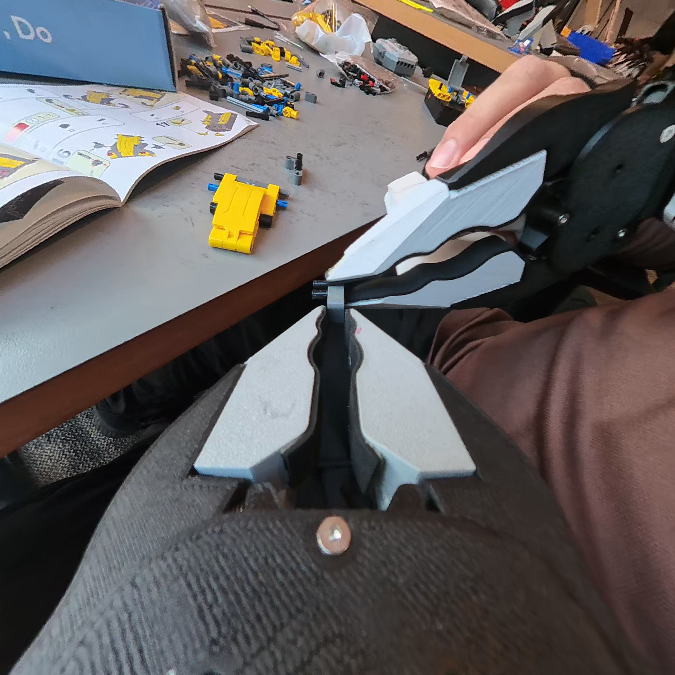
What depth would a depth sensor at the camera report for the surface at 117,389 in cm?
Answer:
14.1
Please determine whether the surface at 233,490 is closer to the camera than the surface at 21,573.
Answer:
Yes.
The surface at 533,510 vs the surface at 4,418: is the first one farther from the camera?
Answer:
No.
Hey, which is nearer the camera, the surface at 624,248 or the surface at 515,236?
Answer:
surface at 515,236
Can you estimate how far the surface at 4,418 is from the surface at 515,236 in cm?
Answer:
24.7
